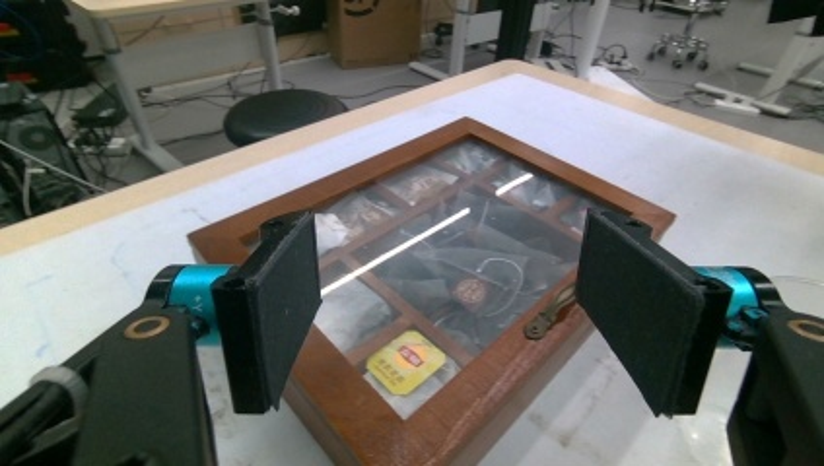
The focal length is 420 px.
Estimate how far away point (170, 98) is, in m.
2.17
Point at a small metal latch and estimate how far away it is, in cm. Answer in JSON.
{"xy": [539, 325], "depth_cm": 21.3}
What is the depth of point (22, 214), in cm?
119.0
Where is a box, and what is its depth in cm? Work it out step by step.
Pixel: (374, 24)
Edges: (329, 33), (420, 33)
Apparent size = 420 - 329 = 91 px
Real size ≈ 57.1 cm
Distance from the camera = focal length · real size / apparent size = 420 · 57.1 / 91 = 263.5 cm
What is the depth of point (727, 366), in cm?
27.0
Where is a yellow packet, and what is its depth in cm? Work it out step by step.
Pixel: (405, 364)
Edges: (381, 382), (428, 342)
Apparent size = √((428 - 381)² + (382 - 342)²) = 62 px
Real size ≈ 3.1 cm
Distance from the camera = focal length · real size / apparent size = 420 · 3.1 / 62 = 21.0 cm
